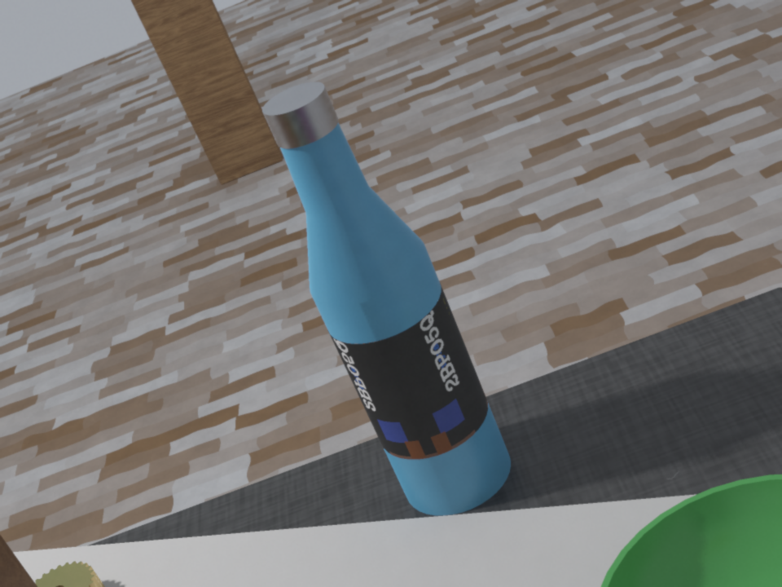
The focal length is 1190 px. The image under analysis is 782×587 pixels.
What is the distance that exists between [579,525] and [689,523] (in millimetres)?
77

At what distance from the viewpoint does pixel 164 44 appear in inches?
120.43

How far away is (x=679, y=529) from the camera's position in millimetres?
513

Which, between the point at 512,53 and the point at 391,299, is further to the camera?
the point at 512,53

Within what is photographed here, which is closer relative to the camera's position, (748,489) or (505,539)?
(748,489)

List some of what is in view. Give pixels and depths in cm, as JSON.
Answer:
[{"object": "bottle", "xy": [388, 317], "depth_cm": 55.6}]

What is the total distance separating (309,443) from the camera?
2.117m

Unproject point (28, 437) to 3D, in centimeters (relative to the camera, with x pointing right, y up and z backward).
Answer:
(-76.0, -30.1, -249.4)

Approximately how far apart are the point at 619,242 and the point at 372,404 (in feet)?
5.827

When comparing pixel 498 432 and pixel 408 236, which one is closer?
pixel 408 236

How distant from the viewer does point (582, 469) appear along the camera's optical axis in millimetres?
613

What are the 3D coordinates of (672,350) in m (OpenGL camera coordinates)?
(0.158, -0.032, -0.666)

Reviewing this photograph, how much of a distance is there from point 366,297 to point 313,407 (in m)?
1.677

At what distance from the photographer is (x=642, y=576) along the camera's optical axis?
503 millimetres

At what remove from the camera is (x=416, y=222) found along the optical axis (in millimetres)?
2671

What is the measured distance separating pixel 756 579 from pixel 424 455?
6.74 inches

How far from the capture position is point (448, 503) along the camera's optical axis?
2.017 ft

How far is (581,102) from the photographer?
288.7 cm
